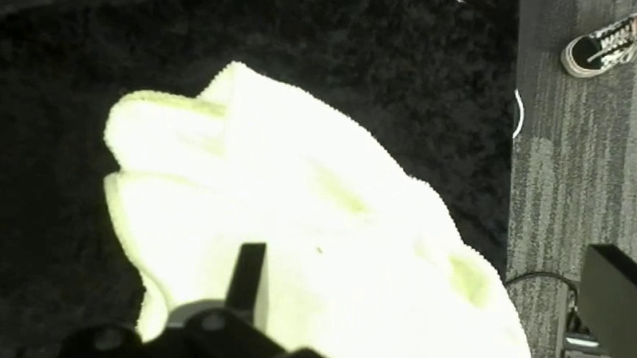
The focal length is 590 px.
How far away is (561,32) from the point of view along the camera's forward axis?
1307 mm

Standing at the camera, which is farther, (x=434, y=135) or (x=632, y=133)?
(x=632, y=133)

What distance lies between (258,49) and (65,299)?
14.0 centimetres

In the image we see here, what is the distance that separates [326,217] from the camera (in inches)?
8.76

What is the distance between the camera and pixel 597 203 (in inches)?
50.52

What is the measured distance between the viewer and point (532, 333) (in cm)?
122.0

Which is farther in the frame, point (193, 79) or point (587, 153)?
point (587, 153)

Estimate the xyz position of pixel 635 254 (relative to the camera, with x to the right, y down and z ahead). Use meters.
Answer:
(0.698, 0.167, 1.290)

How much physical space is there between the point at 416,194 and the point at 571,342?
116.0 cm

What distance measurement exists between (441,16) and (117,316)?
0.699ft

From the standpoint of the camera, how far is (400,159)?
288 millimetres

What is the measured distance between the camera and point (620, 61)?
4.131 ft

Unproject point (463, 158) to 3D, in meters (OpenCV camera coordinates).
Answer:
(0.073, -0.010, 0.296)

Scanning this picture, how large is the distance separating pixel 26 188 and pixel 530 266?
1153 millimetres

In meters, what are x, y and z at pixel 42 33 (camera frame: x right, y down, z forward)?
(-0.120, -0.063, 0.255)

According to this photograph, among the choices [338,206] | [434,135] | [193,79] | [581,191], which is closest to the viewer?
[338,206]

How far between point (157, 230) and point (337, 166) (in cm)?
7.6

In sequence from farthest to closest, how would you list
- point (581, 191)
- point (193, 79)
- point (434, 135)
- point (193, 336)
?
point (581, 191)
point (434, 135)
point (193, 79)
point (193, 336)

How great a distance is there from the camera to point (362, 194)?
23.2 cm

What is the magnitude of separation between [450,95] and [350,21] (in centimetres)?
6.3

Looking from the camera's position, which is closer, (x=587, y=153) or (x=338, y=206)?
(x=338, y=206)

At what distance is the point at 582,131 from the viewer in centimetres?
129.5

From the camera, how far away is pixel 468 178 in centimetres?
29.5
